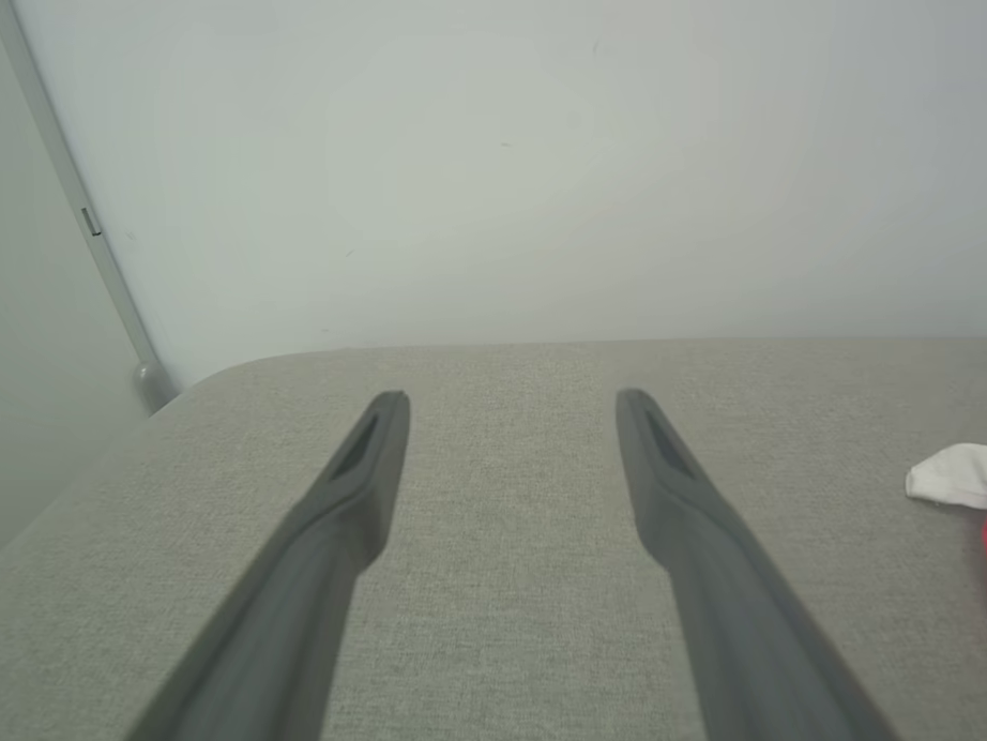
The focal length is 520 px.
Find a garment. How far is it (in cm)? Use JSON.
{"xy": [955, 478], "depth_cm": 27.0}
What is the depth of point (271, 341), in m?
0.73
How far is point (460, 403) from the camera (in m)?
0.39
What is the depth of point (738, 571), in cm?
6.5
